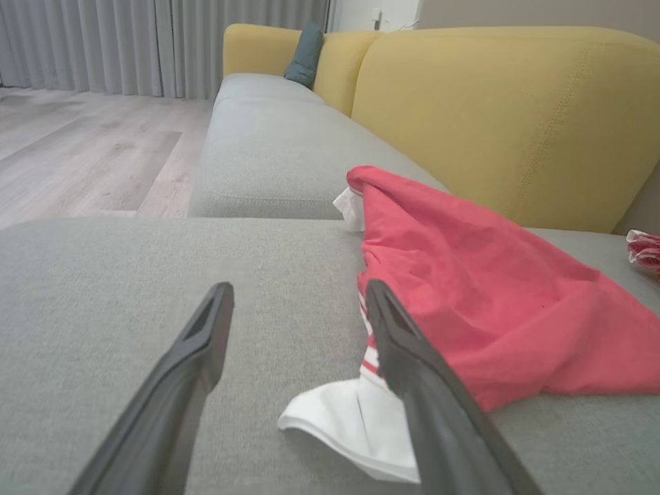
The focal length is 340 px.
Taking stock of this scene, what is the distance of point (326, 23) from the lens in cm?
327.9

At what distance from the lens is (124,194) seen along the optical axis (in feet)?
4.138

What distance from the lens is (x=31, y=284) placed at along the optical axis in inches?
10.44

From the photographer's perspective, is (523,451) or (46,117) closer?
(523,451)

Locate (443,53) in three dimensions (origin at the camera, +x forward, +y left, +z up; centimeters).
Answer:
(92.9, -29.9, 51.2)

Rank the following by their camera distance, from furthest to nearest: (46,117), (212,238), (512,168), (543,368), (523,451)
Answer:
(46,117)
(512,168)
(212,238)
(543,368)
(523,451)

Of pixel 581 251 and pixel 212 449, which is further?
pixel 581 251

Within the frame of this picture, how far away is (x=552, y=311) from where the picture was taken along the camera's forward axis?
290mm

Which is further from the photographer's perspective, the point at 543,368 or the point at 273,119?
the point at 273,119

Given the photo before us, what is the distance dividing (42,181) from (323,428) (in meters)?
1.621

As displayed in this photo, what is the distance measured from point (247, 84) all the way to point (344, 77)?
1.754 ft

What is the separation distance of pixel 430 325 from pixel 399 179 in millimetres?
191

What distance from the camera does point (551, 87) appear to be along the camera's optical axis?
615 mm

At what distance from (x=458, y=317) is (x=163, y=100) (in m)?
3.633

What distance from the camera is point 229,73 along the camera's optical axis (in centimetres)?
253.8

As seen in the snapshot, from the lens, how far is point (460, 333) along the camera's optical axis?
24.0cm

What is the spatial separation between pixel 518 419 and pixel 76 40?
4.080 metres

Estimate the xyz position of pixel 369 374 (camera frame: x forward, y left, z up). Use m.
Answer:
(0.197, -0.023, -0.075)

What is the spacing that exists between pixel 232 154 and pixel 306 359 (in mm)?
590

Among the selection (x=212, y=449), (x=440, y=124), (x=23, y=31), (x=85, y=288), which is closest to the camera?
(x=212, y=449)

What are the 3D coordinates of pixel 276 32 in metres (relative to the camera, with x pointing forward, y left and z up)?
(2.433, 0.390, 1.550)

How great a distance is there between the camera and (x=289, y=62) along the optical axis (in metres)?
2.478

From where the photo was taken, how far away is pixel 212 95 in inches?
132.45
